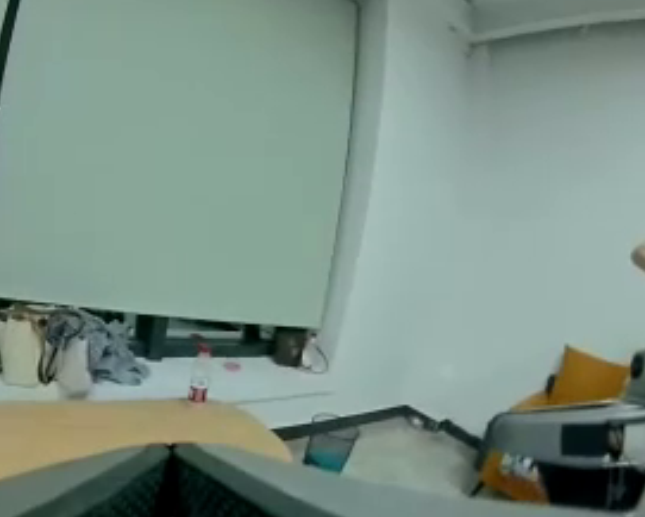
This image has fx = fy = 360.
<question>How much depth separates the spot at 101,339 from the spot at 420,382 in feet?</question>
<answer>The gap is 5.1 feet.</answer>
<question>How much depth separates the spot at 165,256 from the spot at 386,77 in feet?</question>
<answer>The gap is 1.7 feet.</answer>
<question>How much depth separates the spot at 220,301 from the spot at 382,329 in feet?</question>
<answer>The gap is 1.9 feet.</answer>
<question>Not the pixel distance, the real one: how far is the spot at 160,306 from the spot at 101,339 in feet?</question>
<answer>I'd say 1.3 feet.</answer>
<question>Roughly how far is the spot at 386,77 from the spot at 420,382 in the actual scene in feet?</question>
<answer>My estimate is 6.3 feet.</answer>
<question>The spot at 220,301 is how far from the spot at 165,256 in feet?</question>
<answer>My estimate is 1.1 feet.</answer>
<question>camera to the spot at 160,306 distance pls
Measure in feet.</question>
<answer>That's 4.6 feet.</answer>
